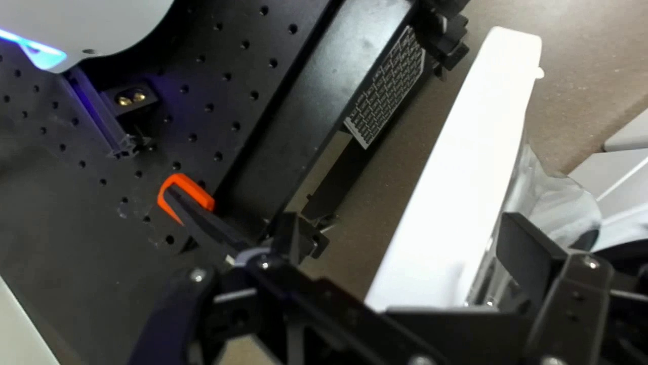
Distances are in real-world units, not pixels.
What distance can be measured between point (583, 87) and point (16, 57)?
3.005 feet

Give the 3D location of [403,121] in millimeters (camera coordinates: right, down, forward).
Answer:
(181, -145, 868)

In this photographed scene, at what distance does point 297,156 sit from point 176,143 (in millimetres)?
87

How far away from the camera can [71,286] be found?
309mm

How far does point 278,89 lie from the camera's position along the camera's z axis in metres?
0.236

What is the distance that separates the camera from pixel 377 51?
0.230m

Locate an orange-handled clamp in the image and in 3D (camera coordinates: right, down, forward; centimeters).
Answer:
(187, 188), at (-9.1, 0.3, 24.4)

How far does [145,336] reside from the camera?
86mm

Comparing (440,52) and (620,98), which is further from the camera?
(620,98)

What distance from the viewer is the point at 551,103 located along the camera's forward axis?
787 millimetres

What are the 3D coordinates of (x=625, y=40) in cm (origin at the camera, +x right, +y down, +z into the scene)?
(60.1, -28.7, 74.5)

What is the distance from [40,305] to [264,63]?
0.288m

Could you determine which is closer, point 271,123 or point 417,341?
point 417,341

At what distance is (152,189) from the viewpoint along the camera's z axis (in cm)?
26.5

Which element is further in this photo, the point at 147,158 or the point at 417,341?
the point at 147,158

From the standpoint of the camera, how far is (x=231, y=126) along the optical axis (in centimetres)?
24.5

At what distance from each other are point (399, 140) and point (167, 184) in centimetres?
69.0

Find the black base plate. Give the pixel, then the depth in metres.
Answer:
(217, 91), 0.248 metres

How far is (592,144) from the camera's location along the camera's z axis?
77.1 cm
